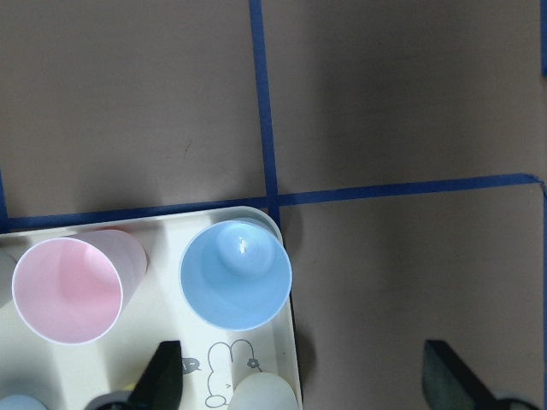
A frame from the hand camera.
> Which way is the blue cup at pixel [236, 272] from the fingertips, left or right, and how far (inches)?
Roughly 1.8 in to the left for the blue cup at pixel [236, 272].
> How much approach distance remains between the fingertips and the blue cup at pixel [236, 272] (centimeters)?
Approx. 16.8 cm.
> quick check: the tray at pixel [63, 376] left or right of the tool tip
Should be left.
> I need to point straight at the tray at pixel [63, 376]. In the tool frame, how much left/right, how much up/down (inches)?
To line the gripper up with the tray at pixel [63, 376] in its own frame, it should move 7.9 in to the left and 4.4 in down.
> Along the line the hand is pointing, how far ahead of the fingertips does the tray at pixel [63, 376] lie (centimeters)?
17.9 cm.
